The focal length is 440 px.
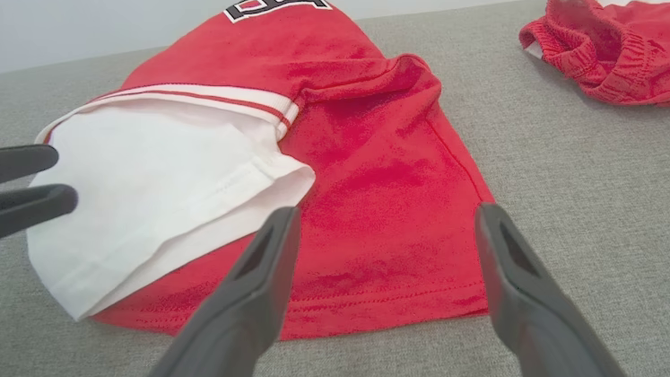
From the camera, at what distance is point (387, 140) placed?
25.0 cm

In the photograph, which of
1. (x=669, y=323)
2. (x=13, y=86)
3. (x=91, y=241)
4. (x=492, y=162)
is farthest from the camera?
(x=13, y=86)

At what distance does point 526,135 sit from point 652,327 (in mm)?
129

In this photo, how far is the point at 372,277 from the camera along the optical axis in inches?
8.11

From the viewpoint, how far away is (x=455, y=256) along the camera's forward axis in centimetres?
20.5

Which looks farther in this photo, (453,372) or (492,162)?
(492,162)

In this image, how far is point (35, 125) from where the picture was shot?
35.9cm

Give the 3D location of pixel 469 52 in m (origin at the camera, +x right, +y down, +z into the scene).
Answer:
(0.111, -0.114, 0.349)

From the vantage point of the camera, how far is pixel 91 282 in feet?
0.660

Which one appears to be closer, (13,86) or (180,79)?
(180,79)

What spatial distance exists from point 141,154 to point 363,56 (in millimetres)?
134

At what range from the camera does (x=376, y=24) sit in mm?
423

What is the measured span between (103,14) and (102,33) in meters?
0.031

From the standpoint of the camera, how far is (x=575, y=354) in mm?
63

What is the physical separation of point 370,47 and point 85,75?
0.961 ft

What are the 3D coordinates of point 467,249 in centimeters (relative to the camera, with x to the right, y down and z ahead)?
(6.4, 3.0, 20.6)

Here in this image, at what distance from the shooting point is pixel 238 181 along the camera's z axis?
0.717ft

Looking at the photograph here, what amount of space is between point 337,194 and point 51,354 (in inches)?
5.92

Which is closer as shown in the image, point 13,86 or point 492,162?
point 492,162

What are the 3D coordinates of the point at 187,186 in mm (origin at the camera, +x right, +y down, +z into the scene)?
(-70, -1, 220)

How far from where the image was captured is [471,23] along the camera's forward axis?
397mm

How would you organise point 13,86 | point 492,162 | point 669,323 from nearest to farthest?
point 669,323, point 492,162, point 13,86

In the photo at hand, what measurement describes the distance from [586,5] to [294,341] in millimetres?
287
